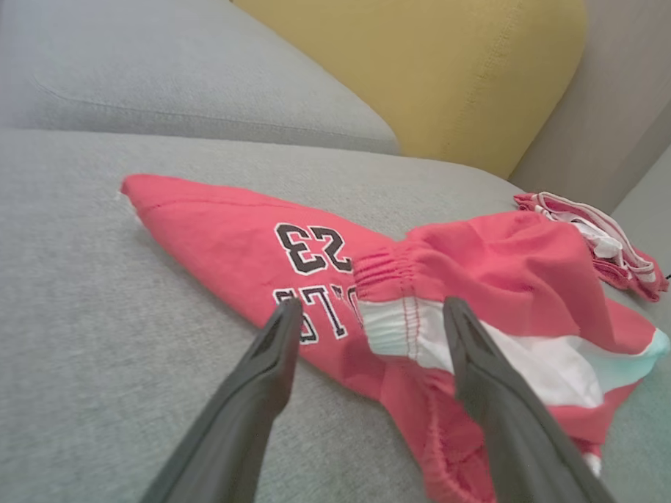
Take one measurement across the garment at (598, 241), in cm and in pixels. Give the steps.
True size: about 16.5 cm
Edges: (541, 192), (659, 293)
Apparent size = sqrt((659 - 541)^2 + (293 - 192)^2) = 155 px
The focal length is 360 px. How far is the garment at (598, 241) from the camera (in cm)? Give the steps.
Depth = focal length * true size / apparent size = 360 * 16.5 / 155 = 38.3 cm
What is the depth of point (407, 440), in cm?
13.6
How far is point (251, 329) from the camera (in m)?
0.15
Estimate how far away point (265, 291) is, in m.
0.15
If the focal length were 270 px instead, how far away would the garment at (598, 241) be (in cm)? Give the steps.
Depth = focal length * true size / apparent size = 270 * 16.5 / 155 = 28.7 cm
